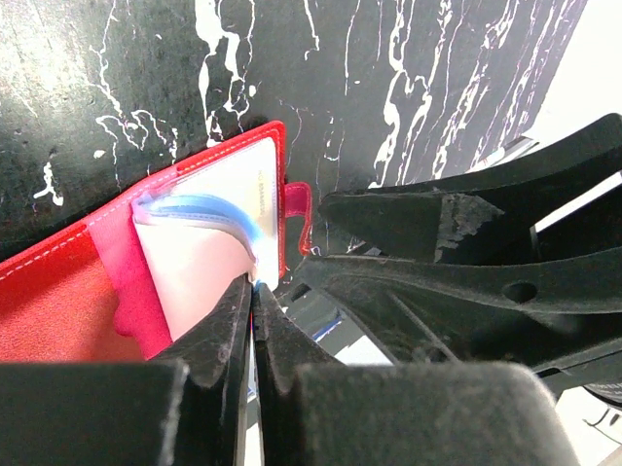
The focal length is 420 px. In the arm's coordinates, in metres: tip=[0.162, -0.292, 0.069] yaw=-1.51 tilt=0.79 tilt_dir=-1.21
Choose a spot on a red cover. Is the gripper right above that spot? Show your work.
Red cover: at (61, 305)
Spot straight below the gripper: (188, 241)
Offset right in the image: about -0.050 m
Offset up in the image: about -0.009 m
Image right, in the arm's axes = (cos(yaw), sin(yaw)) = (cos(-1.51), sin(-1.51)) = (0.061, -0.998)
Image up, in the arm's axes = (-sin(yaw), cos(yaw)) = (0.998, 0.061)
Move = offset right * image right + offset up * image up = -0.050 * (0.061, -0.998) + (-0.009) * (0.998, 0.061) = (-0.012, 0.049) m
Target = tip + move = (0.162, -0.292) + (-0.012, 0.049) = (0.150, -0.243) m
Length of the move = sqrt((-0.012)^2 + 0.049^2) = 0.050 m
Lined up (within 0.02 m)? 0.050 >= 0.02, so no
